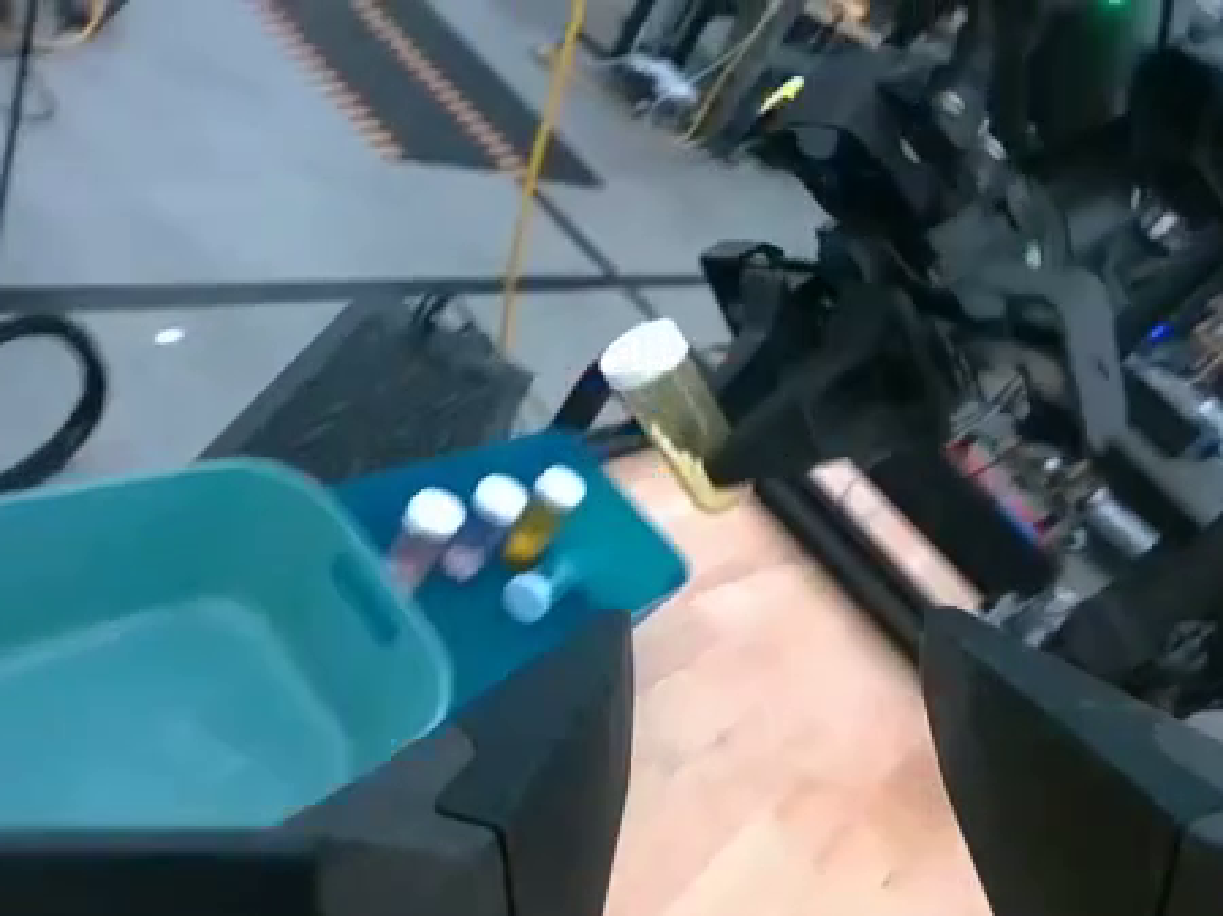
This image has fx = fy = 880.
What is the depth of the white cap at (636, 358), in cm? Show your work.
Real size: about 2.5 cm
Endpoints: (608, 378), (678, 331)
Apparent size = sqrt((678 - 608)^2 + (378 - 331)^2) = 84 px
Distance = focal length * real size / apparent size = 880 * 2.5 / 84 = 26.2 cm
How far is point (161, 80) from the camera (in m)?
2.20
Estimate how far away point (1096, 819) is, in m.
0.07
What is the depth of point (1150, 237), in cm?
33.3
